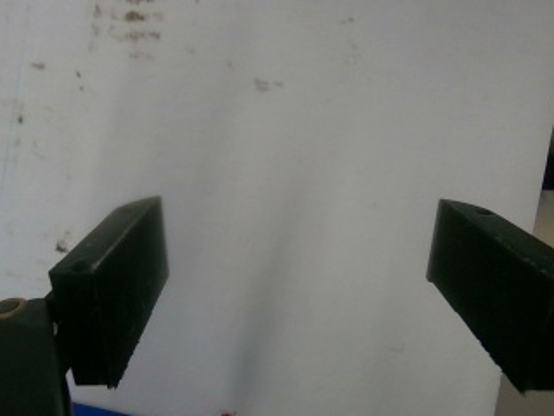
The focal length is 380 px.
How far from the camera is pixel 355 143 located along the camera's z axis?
0.683 ft

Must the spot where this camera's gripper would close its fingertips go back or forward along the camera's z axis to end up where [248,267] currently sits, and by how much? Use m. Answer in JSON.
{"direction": "forward", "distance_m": 0.094}

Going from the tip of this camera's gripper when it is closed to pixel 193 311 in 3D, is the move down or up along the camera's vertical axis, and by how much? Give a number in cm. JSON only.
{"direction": "down", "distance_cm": 5.0}

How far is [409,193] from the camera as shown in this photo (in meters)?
0.21

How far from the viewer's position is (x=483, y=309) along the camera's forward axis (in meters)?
0.09

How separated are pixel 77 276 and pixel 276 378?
169 mm

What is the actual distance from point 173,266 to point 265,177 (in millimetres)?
71

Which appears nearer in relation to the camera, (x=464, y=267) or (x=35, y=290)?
(x=464, y=267)

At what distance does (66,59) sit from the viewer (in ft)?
0.67

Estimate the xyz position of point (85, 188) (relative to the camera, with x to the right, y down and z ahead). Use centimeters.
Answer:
(-10.7, -1.1, 20.5)

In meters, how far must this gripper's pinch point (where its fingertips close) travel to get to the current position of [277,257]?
0.10

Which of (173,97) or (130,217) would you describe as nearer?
(130,217)

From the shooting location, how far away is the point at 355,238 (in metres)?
0.21

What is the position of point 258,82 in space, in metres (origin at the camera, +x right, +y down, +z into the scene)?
(-0.010, -0.069, 0.206)

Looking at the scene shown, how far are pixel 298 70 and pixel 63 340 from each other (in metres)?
0.18

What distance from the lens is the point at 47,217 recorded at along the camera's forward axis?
8.07 inches

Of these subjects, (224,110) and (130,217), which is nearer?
(130,217)

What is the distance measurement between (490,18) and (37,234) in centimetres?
27.9

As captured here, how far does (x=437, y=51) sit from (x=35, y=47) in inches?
8.78

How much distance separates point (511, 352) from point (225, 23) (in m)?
0.20

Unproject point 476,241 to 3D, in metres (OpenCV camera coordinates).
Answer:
(0.045, 0.008, 0.087)

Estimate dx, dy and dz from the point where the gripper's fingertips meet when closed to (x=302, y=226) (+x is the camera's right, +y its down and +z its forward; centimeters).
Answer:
(0.9, 0.2, 9.4)

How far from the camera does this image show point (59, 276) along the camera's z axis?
6.6 centimetres

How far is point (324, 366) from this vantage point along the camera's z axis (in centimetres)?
20.9

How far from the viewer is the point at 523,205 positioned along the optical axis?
211mm
